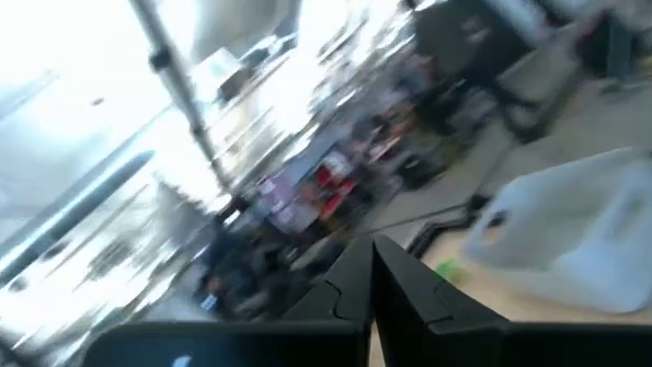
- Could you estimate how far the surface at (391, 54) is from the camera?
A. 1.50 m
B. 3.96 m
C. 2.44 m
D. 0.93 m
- B
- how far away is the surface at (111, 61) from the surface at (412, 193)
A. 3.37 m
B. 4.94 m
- A
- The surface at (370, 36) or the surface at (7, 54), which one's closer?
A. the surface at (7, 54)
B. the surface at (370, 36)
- A
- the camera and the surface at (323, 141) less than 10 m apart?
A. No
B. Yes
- B
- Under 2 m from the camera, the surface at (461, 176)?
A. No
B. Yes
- A
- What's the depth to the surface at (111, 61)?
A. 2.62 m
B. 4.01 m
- A
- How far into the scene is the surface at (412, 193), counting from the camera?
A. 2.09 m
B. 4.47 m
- B
